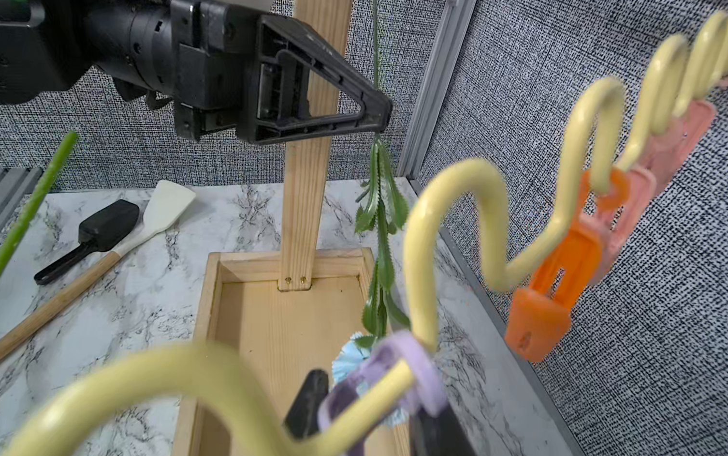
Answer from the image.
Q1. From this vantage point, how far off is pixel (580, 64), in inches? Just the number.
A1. 16.0

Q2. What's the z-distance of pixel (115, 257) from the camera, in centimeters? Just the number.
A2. 48.0

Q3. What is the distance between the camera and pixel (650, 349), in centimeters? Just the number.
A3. 34.9

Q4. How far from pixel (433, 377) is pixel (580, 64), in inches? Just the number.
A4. 19.2

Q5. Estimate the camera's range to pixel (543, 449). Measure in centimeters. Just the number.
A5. 42.2

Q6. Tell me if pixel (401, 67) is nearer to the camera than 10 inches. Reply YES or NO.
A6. NO

